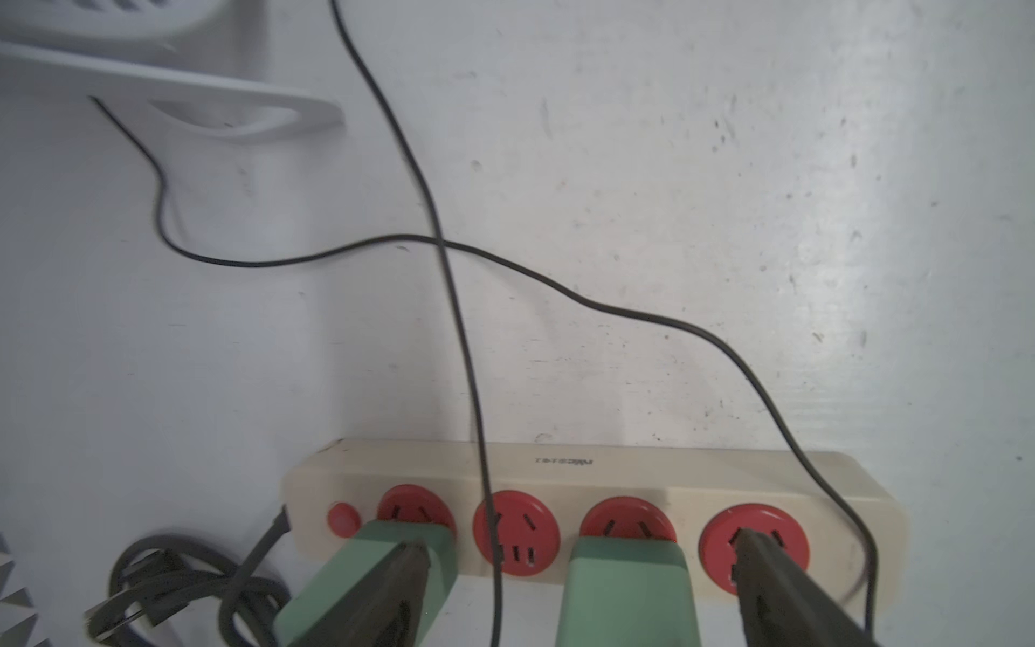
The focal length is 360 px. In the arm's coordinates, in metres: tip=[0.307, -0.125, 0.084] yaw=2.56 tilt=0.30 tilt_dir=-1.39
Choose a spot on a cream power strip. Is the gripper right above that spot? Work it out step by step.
Cream power strip: at (594, 468)
Where the gripper would land: (574, 423)
Gap right in the image ≈ 0.010 m
Gap up in the image ≈ -0.008 m
Image right, in the arm's axes = (cos(yaw), sin(yaw)) = (cos(2.56), sin(2.56)) = (-0.836, 0.549)
Image up, in the arm's axes = (-sin(yaw), cos(yaw)) = (-0.549, -0.836)
Move = gap right × image right + gap up × image up = 0.010 × (-0.836, 0.549) + (-0.008) × (-0.549, -0.836) = (-0.004, 0.012) m
Goal = tip + move = (0.307, -0.125) + (-0.004, 0.012) = (0.303, -0.113) m
Length of the move = √((-0.004)² + 0.012²) = 0.013 m
Lined up (within 0.02 m)? 0.013 < 0.02, so yes
